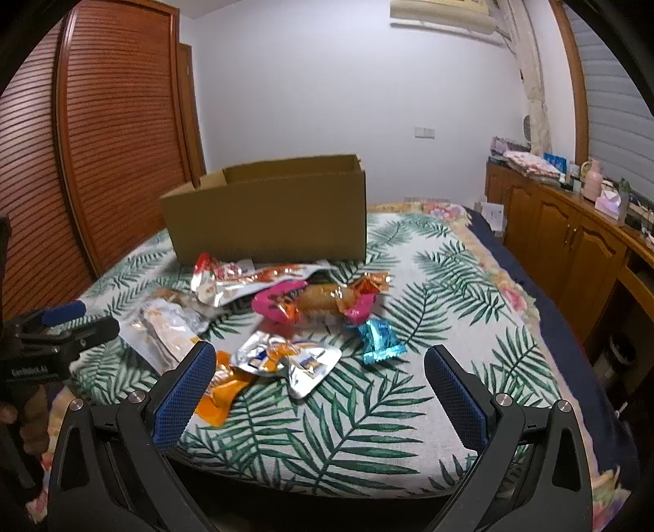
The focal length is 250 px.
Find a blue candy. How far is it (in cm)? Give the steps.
Pixel: (380, 338)
Opposite edges: (372, 317), (386, 361)
Size in pixels = sqrt((386 - 372)**2 + (361 - 317)**2) = 46 px
True size ~ 3.8 cm
Depth = focal length * true size / size in pixels = 250 * 3.8 / 46 = 20.7 cm
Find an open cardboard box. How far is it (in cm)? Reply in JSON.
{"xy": [269, 213], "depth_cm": 31.6}
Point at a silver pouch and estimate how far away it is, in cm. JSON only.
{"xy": [286, 360], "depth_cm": 18.9}
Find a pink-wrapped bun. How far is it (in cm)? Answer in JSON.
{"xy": [319, 303], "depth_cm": 23.3}
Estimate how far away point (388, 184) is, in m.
1.990
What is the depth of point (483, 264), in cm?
77.3
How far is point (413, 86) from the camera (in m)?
1.491
